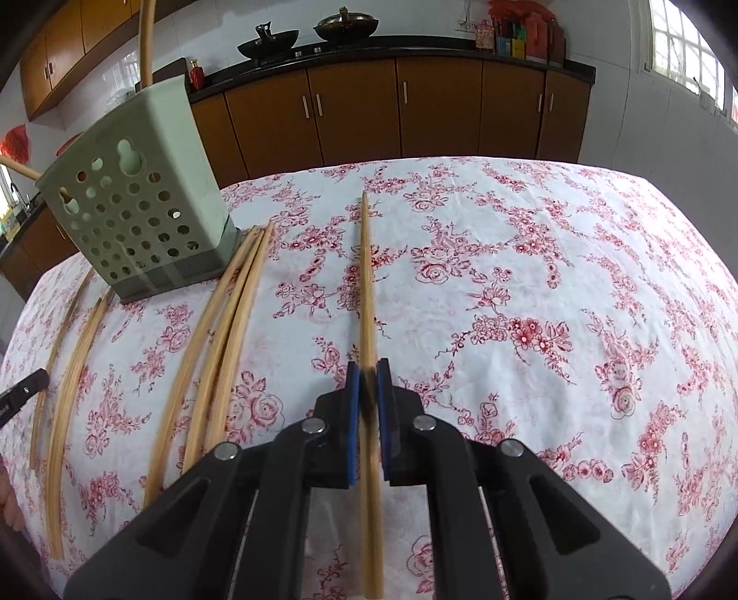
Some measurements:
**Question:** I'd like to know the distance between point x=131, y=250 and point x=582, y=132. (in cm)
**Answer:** about 199.7 cm

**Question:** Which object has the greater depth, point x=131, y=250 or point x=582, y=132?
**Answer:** point x=582, y=132

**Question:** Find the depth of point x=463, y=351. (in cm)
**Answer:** about 13.5 cm

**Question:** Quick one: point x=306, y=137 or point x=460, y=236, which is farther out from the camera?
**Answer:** point x=306, y=137

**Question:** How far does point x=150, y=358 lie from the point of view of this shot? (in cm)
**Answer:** about 14.4 cm

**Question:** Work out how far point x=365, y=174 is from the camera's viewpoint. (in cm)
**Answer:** about 26.6 cm

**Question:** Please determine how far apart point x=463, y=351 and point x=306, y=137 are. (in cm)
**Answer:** about 129.5 cm

